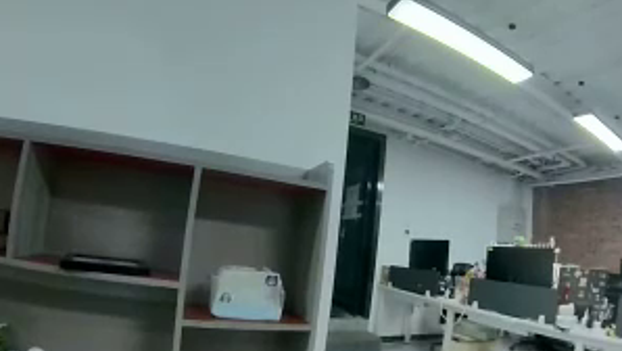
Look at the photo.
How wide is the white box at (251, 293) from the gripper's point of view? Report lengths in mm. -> 97 mm
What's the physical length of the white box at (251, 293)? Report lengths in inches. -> 5.4 in
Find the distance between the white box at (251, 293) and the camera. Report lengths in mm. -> 574 mm
